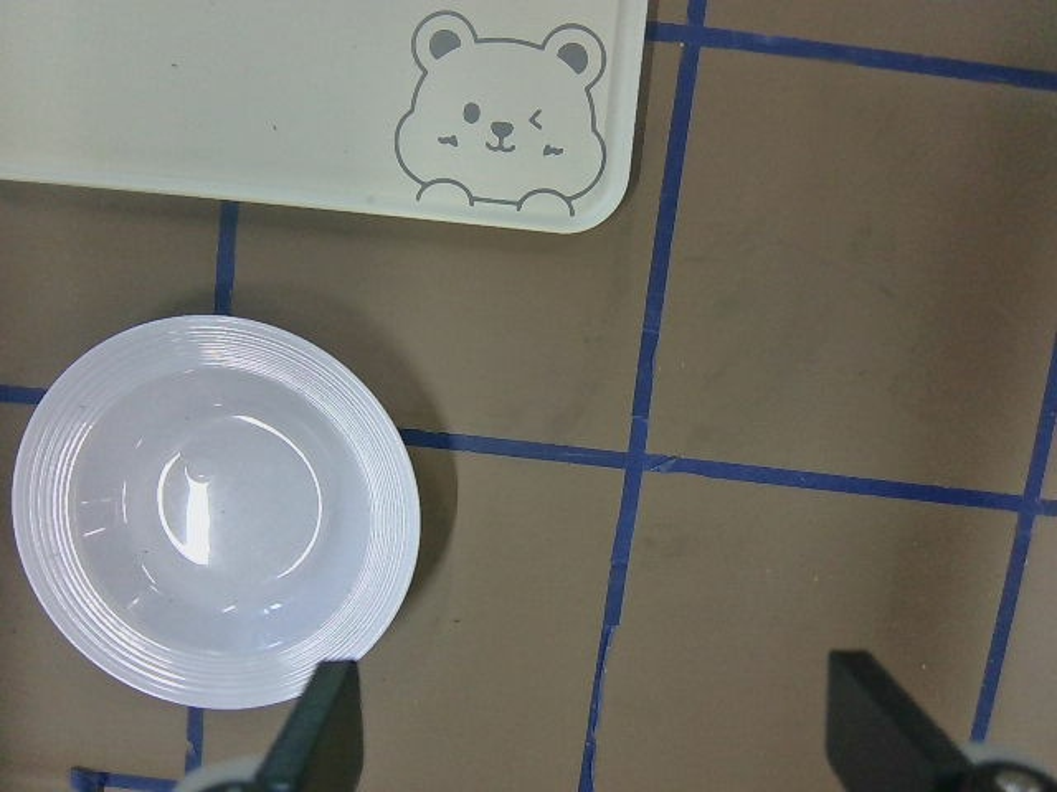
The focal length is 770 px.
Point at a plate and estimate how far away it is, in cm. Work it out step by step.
Location: (213, 510)
Edge pixels: (48, 614), (380, 405)
Size in the image = sqrt((380 - 48)**2 + (614 - 405)**2) = 392 px
Real size ~ 22.2 cm
Depth = focal length * real size / size in the image = 770 * 22.2 / 392 = 43.6 cm
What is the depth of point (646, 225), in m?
0.430
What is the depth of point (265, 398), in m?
0.425
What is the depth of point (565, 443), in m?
0.448
